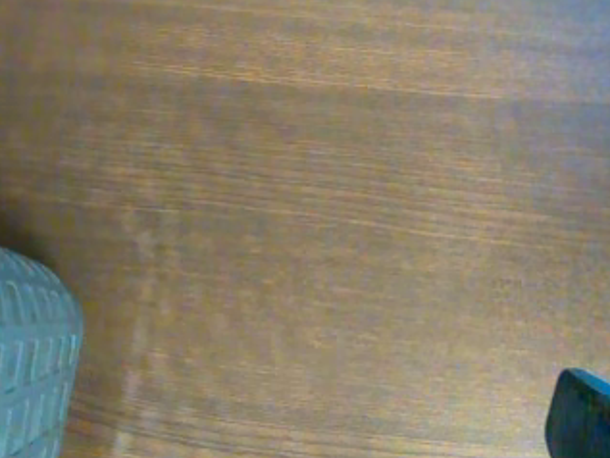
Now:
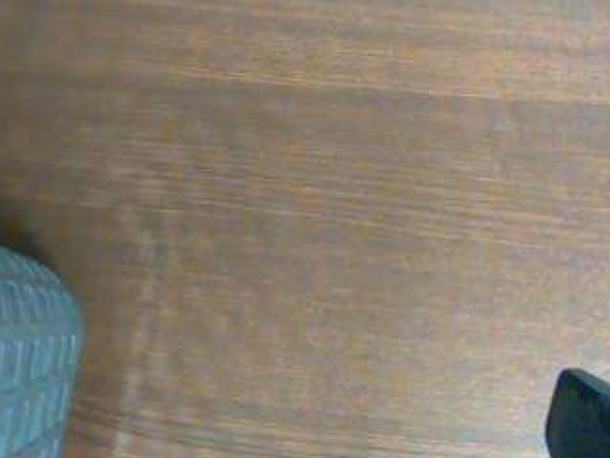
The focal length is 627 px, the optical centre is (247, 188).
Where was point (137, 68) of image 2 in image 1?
[137, 68]
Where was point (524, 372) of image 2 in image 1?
[524, 372]
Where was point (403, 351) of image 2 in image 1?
[403, 351]
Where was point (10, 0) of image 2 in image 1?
[10, 0]
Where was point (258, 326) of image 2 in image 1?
[258, 326]
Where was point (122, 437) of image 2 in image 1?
[122, 437]
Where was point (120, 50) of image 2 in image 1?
[120, 50]
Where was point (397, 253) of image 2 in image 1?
[397, 253]
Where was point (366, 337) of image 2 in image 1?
[366, 337]
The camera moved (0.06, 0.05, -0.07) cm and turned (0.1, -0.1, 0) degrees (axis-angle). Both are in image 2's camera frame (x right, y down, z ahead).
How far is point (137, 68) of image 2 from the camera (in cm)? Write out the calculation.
Same point in image 1: (137, 68)
Lens distortion: small
With the camera's turn undone = (137, 68) rotated by (-0.1, 0.1, 0) degrees = (138, 69)
Shift in x = 138 - 137 = 1 px, too small to triangulate
Depth by eye ≈ 50.5 cm
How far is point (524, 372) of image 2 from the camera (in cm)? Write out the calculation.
Same point in image 1: (524, 372)
Lens distortion: small
With the camera's turn undone = (524, 372) rotated by (-0.1, 0.1, 0) degrees = (525, 373)
Shift in x = 525 - 524 = 1 px, too small to triangulate
Depth by eye ≈ 41.9 cm
